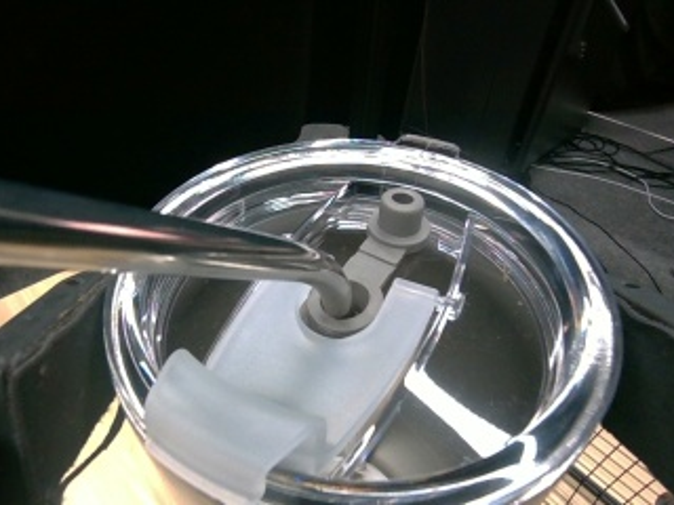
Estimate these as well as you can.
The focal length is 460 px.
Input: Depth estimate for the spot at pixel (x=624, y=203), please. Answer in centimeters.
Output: 170.4 centimeters.
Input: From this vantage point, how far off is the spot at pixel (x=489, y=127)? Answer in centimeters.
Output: That's 155.9 centimeters.
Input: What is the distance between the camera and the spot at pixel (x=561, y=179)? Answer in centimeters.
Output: Close to 180.2 centimeters.
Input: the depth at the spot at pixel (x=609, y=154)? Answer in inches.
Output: I'd estimate 76.3 inches.
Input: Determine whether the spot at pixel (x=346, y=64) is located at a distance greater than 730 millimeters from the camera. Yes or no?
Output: Yes.
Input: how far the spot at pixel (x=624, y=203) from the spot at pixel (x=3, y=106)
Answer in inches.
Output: Roughly 74.2 inches.
